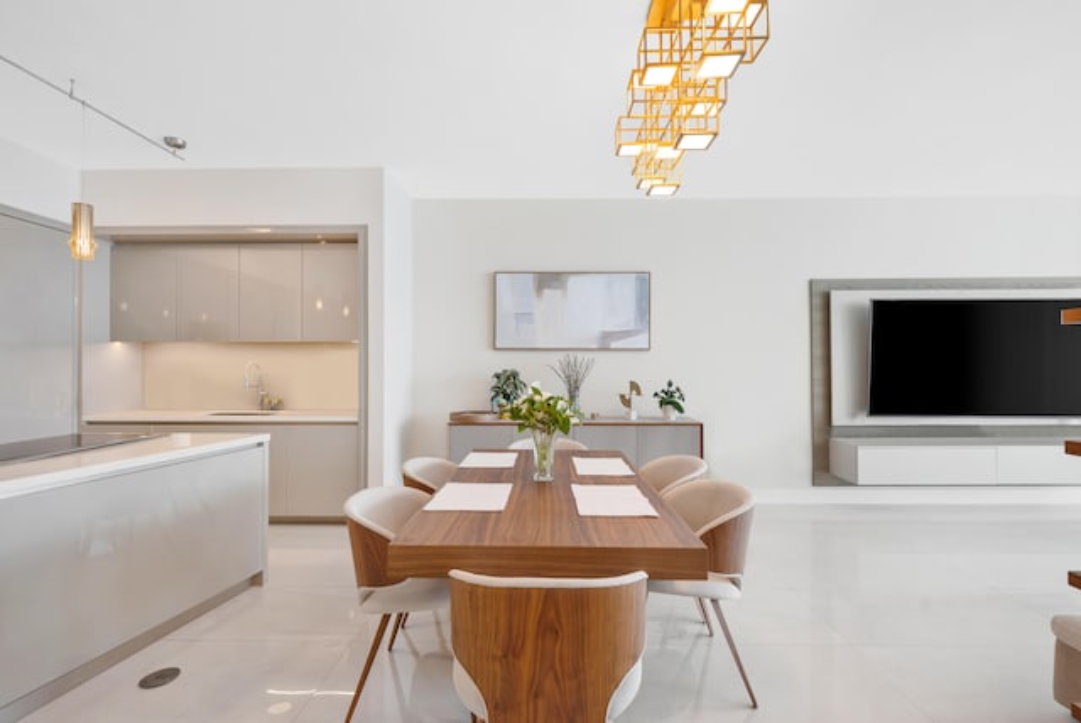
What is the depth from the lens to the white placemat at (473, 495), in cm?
218.0
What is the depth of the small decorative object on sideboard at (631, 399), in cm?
494.5
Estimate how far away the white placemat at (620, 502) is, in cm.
213.3
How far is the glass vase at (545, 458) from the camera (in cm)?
249.0
